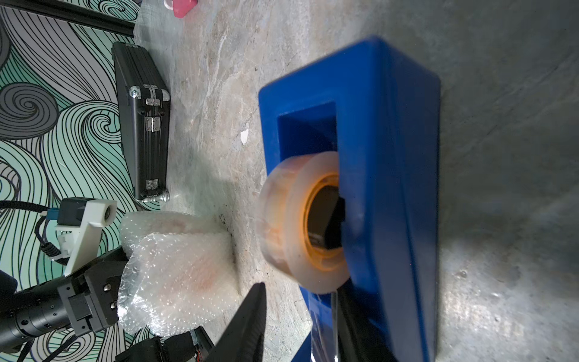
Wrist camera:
Question: Someone says the wrapped mug is farther from the camera than the roll. Are they right?
Answer: yes

Question: Using a camera frame where z increases straight out from the lens, is the z value of the roll smaller than that of the wrapped mug?
Answer: yes

Question: Is there more horizontal room between the wrapped mug and the left edge of the photo than between it and the right edge?
Answer: no

Question: If the image is revealed gradually from the bottom up, which of the wrapped mug or the roll appears first?
Answer: the wrapped mug

